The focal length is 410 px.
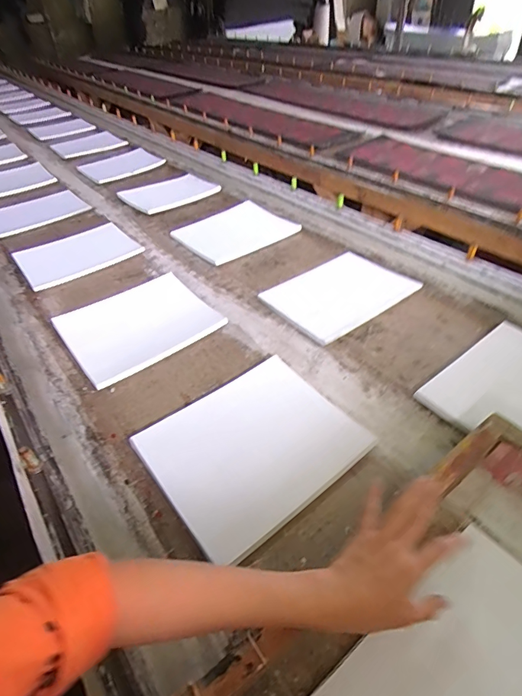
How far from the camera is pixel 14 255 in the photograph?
42.39 inches

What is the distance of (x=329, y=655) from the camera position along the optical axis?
0.409 metres

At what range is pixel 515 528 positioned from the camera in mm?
485

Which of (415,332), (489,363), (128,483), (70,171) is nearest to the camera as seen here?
(128,483)

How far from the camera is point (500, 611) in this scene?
1.301 feet

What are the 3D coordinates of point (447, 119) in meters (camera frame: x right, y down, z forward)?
(0.875, -1.076, 1.912)

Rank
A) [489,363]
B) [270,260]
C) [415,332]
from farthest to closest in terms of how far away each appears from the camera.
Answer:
[270,260] → [415,332] → [489,363]

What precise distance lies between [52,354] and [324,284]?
558 mm

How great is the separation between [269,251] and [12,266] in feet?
2.119

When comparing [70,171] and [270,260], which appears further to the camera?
[70,171]

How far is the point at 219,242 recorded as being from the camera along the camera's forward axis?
115.2cm

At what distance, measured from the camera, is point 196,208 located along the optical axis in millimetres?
1212

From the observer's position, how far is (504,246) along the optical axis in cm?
113.6

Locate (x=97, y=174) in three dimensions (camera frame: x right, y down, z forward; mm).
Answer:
(-606, -645, 1510)

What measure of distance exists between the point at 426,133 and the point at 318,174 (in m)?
0.635

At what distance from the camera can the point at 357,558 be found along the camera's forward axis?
380mm

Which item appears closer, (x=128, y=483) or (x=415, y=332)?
(x=128, y=483)

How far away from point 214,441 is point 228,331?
256mm

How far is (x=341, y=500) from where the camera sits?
0.522 m

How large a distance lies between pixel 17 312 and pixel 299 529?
0.786 meters

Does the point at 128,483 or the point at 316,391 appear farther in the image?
the point at 316,391

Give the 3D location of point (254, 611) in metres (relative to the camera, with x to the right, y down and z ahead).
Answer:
(-0.006, 0.215, 0.332)

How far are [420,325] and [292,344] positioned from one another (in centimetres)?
24.5
